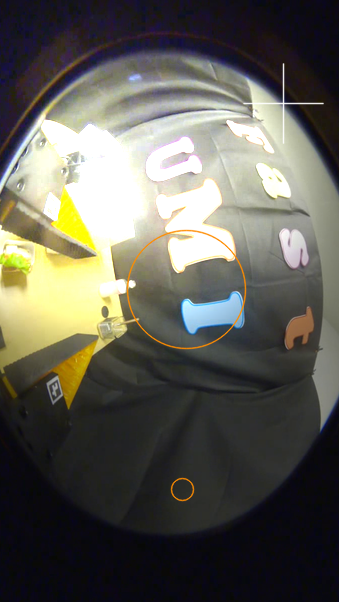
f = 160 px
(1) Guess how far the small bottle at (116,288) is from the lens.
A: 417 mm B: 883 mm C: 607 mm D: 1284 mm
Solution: C
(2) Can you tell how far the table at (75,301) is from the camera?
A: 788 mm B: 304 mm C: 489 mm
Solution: C
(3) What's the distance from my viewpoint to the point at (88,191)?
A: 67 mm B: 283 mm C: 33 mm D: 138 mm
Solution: B
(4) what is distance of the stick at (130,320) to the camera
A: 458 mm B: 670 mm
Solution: B
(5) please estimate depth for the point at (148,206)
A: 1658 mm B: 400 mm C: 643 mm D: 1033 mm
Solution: C
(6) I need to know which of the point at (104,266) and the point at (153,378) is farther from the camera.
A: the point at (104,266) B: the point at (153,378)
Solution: B
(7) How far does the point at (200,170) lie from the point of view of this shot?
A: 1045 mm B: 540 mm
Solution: B
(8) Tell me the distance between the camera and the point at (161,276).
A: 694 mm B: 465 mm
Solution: A
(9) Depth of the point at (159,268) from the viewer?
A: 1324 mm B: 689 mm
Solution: B
